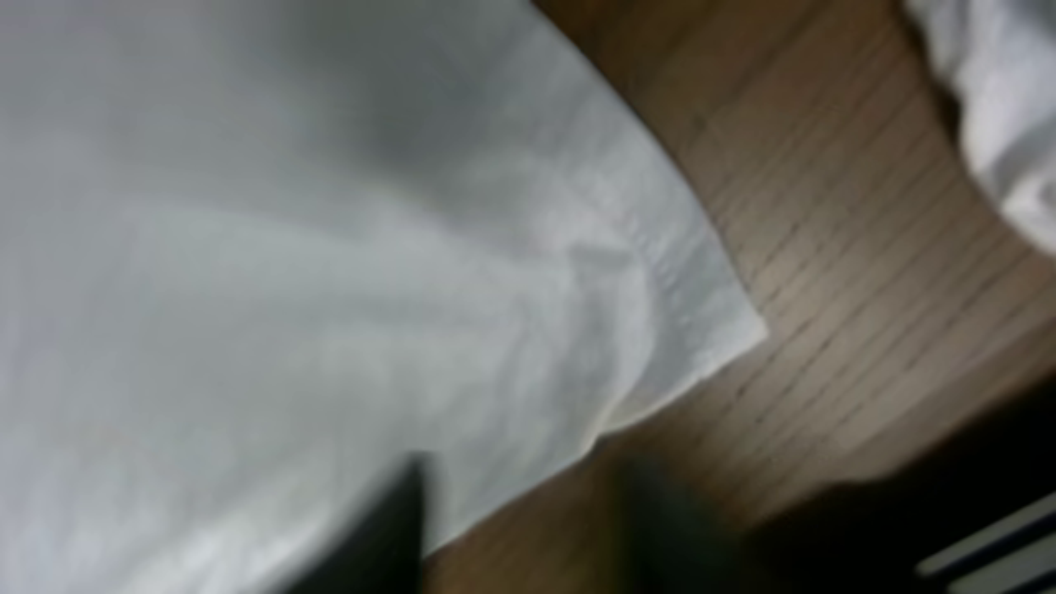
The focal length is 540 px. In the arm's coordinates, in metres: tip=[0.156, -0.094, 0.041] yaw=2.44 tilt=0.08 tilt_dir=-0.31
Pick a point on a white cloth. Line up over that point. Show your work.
White cloth: at (360, 249)
Spot straight below the gripper: (540, 327)
Gap right in the picture ≈ -0.048 m
Gap up in the picture ≈ 0.021 m
Picture right, in the arm's axes = (cos(yaw), sin(yaw)) = (cos(2.44), sin(2.44)) = (-0.764, 0.645)
Picture up, in the arm's axes = (-sin(yaw), cos(yaw)) = (-0.645, -0.764)
Move = gap right × picture right + gap up × picture up = -0.048 × (-0.764, 0.645) + 0.021 × (-0.645, -0.764) = (0.023, -0.047) m
New position = tip + move = (0.156, -0.094) + (0.023, -0.047) = (0.179, -0.141) m
Length of the move = √(0.023² + (-0.047)²) = 0.052 m
Already lined up (within 0.02 m)? 0.052 ≥ 0.02, so no
